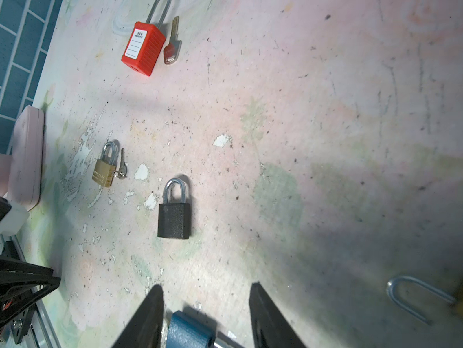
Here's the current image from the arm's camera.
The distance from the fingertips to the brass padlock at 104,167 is 204 millimeters.
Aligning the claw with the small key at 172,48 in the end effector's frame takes 31 millimeters left and 113 millimeters up.
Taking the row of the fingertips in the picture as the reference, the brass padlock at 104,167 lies above it.
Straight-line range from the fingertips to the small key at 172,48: 227 millimeters.
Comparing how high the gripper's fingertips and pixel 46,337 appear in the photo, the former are higher.
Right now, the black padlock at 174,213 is 81 millimeters from the gripper tips.
